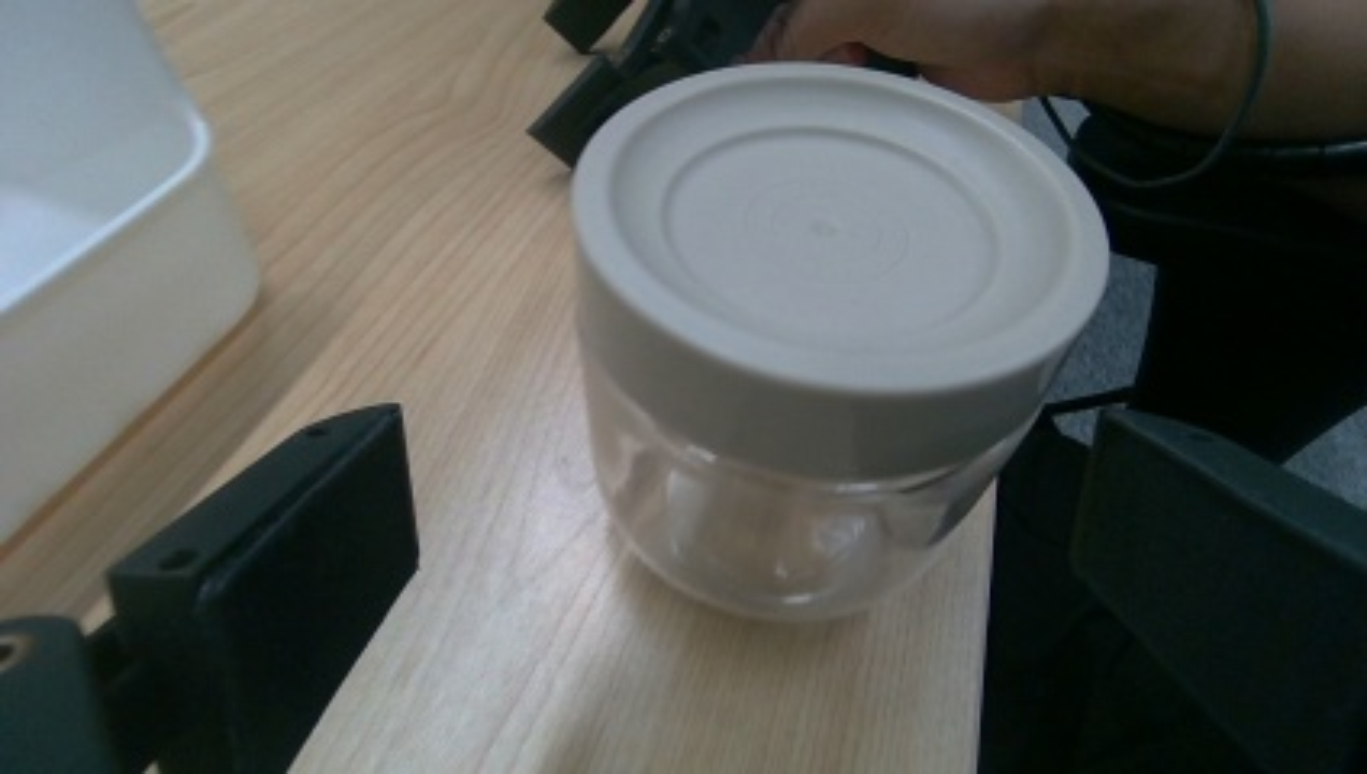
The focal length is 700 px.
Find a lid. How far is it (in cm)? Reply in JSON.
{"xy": [843, 237], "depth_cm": 10.9}
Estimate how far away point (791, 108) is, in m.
0.125
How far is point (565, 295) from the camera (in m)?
0.214
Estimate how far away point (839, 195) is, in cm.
11.5
